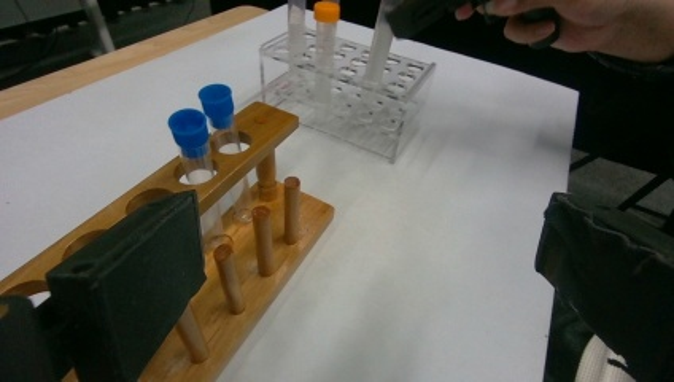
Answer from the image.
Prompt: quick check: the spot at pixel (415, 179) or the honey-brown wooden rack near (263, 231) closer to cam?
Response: the honey-brown wooden rack near (263, 231)

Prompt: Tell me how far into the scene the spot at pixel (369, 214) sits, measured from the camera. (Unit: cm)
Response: about 28.8 centimetres

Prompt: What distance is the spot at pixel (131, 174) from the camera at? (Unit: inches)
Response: about 11.7 inches

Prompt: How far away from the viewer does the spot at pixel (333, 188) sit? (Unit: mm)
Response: about 306 millimetres

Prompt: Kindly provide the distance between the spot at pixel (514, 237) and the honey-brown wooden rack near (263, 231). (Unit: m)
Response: about 0.207 metres

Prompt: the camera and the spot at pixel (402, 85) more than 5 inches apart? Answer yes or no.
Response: yes

